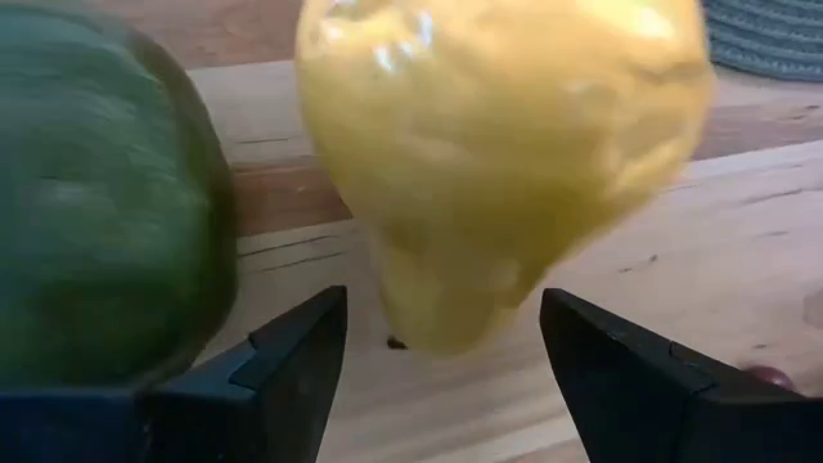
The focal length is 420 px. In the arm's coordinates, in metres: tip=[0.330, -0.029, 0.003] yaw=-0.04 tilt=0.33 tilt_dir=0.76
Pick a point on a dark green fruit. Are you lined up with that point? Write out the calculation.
Dark green fruit: at (104, 193)
Where the gripper would land: (452, 307)
Gap right in the image ≈ -0.069 m
Gap up in the image ≈ 0.030 m
Image right, in the arm's axes = (cos(yaw), sin(yaw)) = (cos(-0.04), sin(-0.04)) = (0.999, -0.040)
Image up, in the arm's axes = (-sin(yaw), cos(yaw)) = (0.040, 0.999)
Move = gap right × image right + gap up × image up = -0.069 × (0.999, -0.040) + 0.030 × (0.040, 0.999) = (-0.068, 0.033) m
Goal = tip + move = (0.330, -0.029) + (-0.068, 0.033) = (0.262, 0.004) m
Length of the move = √((-0.068)² + 0.033²) = 0.076 m
Lined up (within 0.02 m)? 0.076 ≥ 0.02, so no
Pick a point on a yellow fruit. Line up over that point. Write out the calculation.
Yellow fruit: at (495, 153)
Where the gripper would land: (452, 307)
Gap right in the image ≈ -0.005 m, after correcting for the viewing angle (in raw pixels, the point is right of the landing spot)
Gap up in the image ≈ 0.037 m
Image right, in the arm's axes = (cos(yaw), sin(yaw)) = (cos(-0.04), sin(-0.04)) = (0.999, -0.040)
Image up, in the arm's axes = (-sin(yaw), cos(yaw)) = (0.040, 0.999)
Move = gap right × image right + gap up × image up = -0.005 × (0.999, -0.040) + 0.037 × (0.040, 0.999) = (-0.004, 0.037) m
Goal = tip + move = (0.330, -0.029) + (-0.004, 0.037) = (0.326, 0.008) m
Length of the move = √((-0.004)² + 0.037²) = 0.037 m
Lined up to begin with (within 0.02 m)? 0.037 ≥ 0.02, so no
